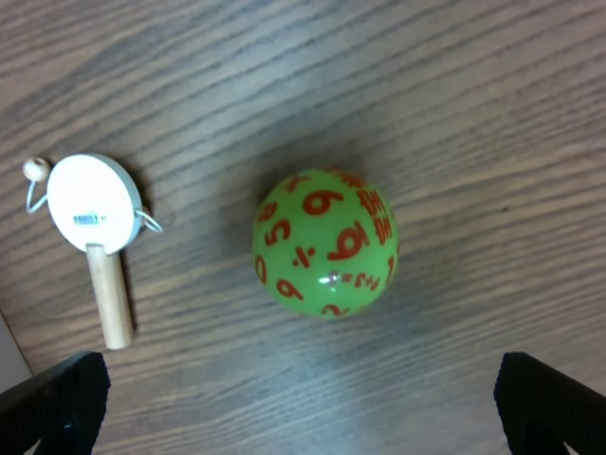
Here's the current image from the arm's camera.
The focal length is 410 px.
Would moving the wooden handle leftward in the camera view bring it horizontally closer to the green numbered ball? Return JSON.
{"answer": "no"}
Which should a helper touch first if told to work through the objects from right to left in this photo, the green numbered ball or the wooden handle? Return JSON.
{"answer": "the green numbered ball"}
